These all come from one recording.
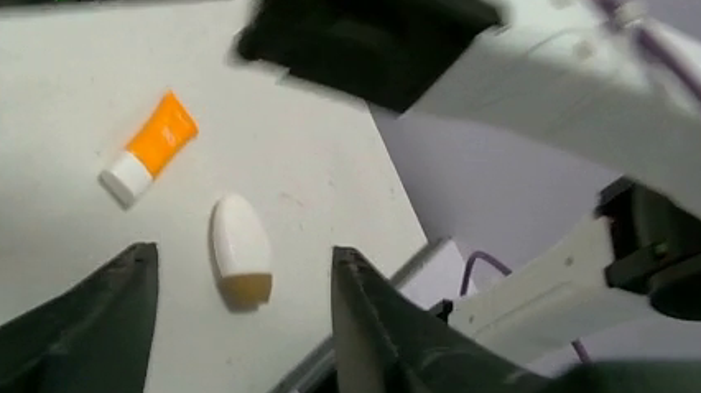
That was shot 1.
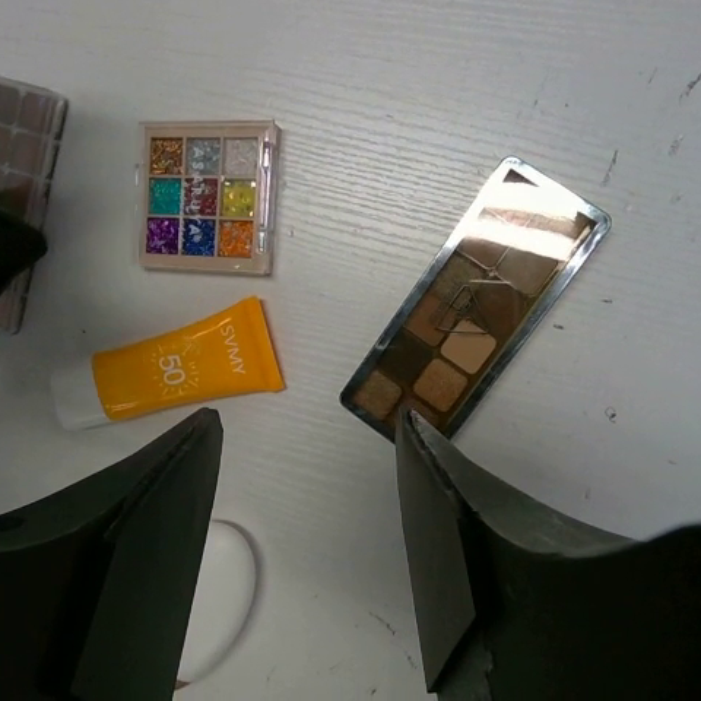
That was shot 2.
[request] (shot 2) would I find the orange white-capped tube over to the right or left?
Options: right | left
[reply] left
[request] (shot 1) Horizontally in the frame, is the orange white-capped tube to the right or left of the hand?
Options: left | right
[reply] left
